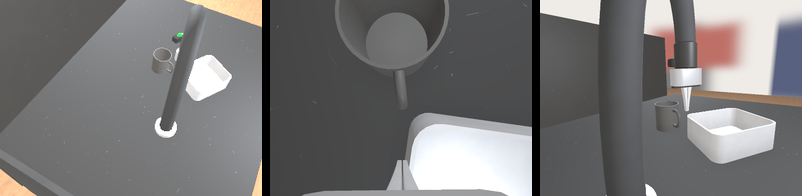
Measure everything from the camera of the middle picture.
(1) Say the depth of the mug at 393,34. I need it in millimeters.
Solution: 209 millimeters.
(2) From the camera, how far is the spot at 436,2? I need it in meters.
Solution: 0.138 meters.
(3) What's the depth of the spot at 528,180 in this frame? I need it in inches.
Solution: 8.6 inches.
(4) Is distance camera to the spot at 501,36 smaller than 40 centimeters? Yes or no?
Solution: Yes.
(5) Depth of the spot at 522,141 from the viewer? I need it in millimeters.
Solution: 215 millimeters.
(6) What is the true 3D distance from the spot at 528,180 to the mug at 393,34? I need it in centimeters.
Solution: 26.4 centimeters.
